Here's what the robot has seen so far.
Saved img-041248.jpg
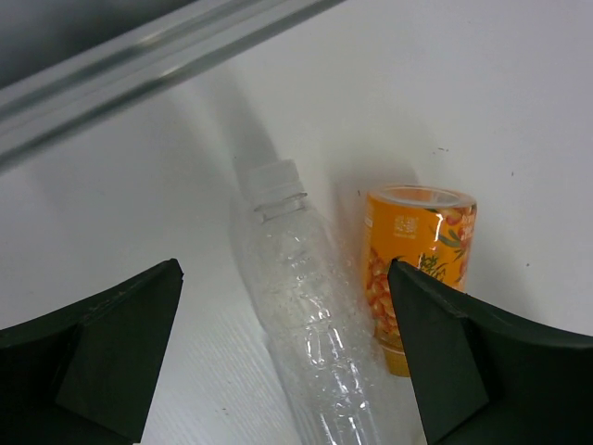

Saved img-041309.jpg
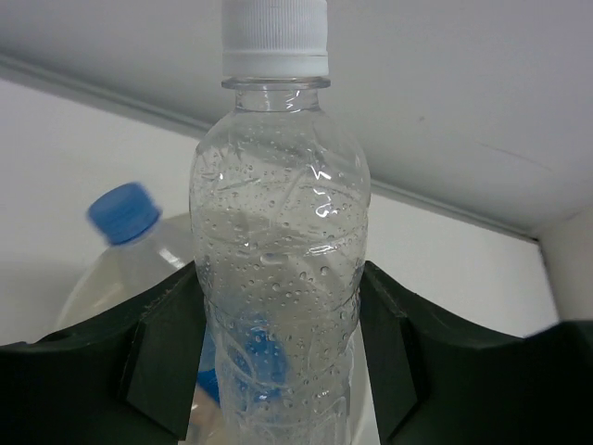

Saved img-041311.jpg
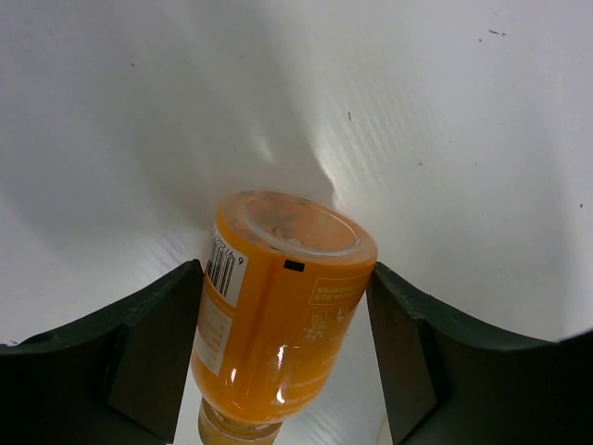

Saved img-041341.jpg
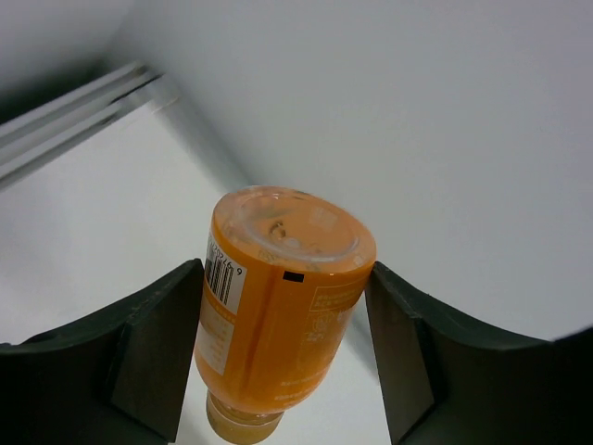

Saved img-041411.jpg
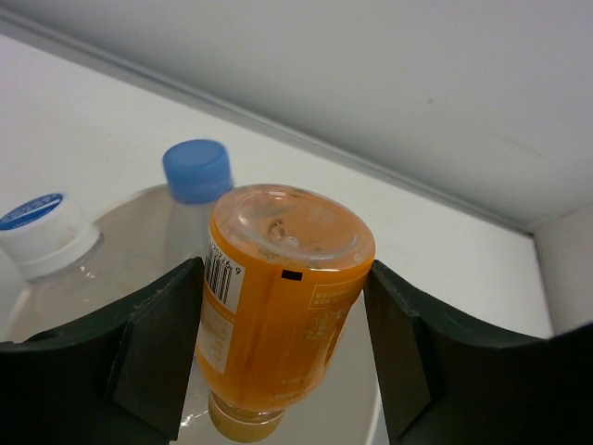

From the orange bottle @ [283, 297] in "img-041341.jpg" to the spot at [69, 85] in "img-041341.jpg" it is 23 in.
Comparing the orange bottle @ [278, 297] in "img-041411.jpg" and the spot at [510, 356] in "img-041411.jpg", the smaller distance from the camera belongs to the spot at [510, 356] in "img-041411.jpg".
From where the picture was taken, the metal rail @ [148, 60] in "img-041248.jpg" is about 9 in away.
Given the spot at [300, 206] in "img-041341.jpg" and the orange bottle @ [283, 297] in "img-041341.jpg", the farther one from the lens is the spot at [300, 206] in "img-041341.jpg".
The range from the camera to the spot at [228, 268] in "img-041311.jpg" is 5 in.
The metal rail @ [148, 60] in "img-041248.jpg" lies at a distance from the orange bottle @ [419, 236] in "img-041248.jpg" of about 8 in.
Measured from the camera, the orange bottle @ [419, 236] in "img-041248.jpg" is 8 in away.
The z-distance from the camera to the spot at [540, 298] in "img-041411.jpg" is 29 in.
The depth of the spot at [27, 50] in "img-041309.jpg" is 20 in.
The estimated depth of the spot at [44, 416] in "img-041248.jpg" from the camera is 3 in.
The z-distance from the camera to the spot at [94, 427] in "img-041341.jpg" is 3 in.
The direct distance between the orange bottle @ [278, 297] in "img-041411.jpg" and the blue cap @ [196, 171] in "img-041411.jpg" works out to 3 in.
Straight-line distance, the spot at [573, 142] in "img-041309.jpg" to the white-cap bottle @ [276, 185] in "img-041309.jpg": 27 in.
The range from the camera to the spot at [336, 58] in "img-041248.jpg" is 10 in.
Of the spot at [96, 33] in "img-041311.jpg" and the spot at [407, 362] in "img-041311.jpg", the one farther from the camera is the spot at [96, 33] in "img-041311.jpg".
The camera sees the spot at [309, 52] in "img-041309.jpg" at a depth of 4 in.
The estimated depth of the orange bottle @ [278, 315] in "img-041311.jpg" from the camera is 4 in.
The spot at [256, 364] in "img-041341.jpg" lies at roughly 5 in from the camera.
